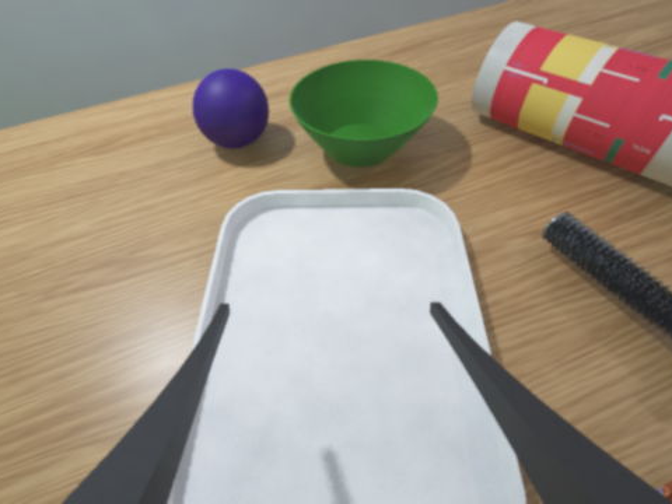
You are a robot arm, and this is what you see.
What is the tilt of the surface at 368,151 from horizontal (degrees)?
60 degrees
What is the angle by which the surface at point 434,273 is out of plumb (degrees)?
90 degrees
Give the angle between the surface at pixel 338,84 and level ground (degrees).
60 degrees
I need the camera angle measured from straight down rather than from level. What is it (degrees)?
39 degrees
